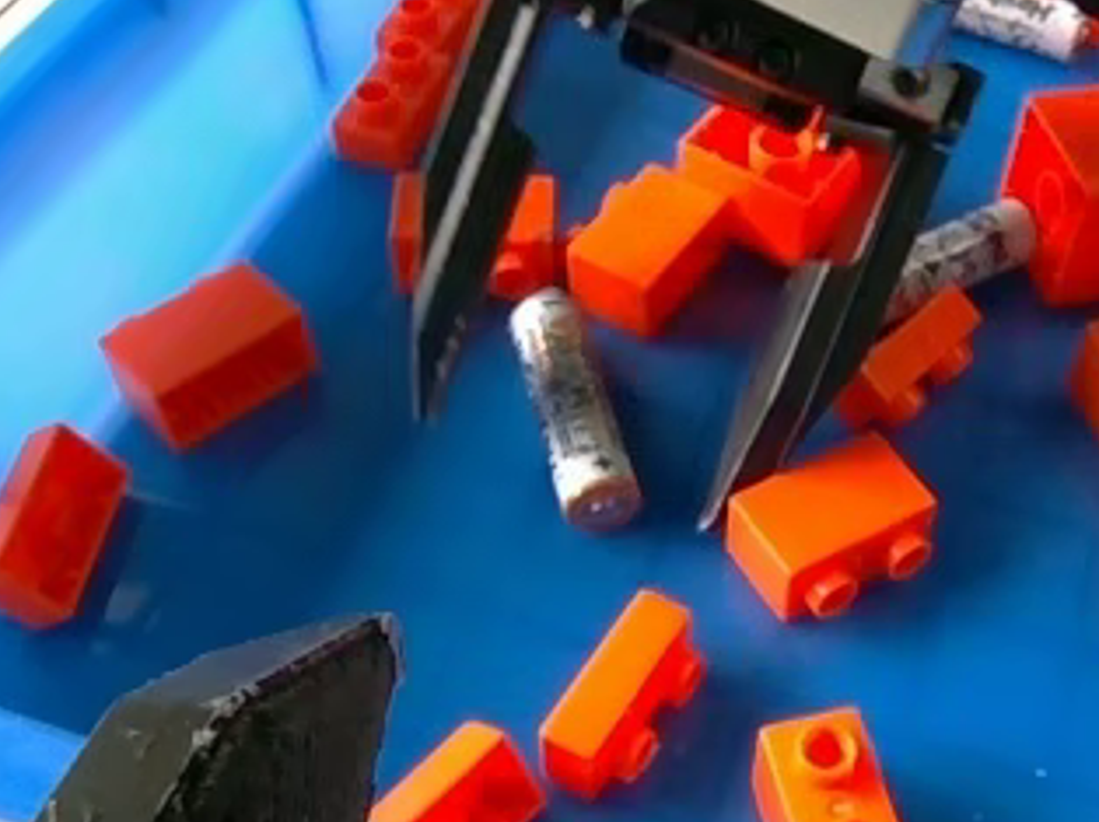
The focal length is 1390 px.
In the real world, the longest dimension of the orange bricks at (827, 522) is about 3 centimetres.
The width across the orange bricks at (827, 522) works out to 2 centimetres.
